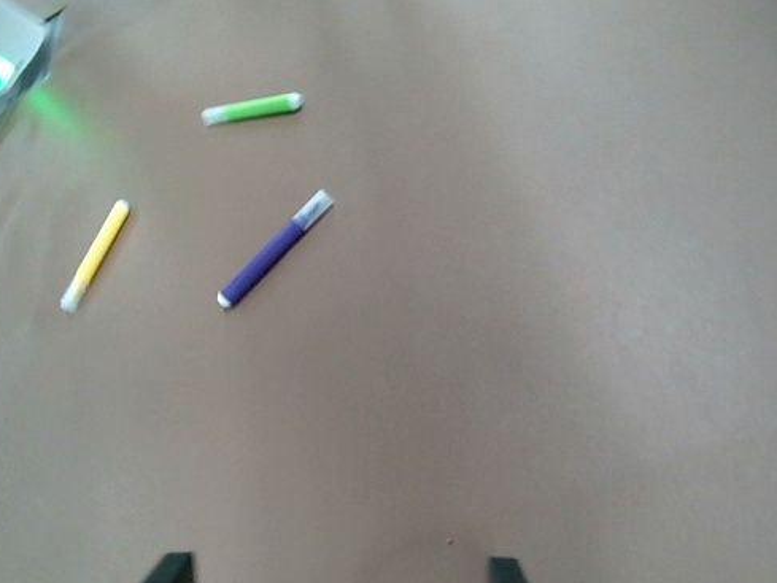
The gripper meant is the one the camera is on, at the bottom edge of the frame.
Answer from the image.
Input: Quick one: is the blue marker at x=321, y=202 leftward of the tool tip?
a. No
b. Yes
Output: b
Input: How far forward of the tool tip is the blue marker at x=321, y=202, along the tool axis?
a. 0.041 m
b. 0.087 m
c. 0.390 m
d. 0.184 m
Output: c
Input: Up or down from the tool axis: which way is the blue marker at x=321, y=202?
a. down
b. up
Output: b
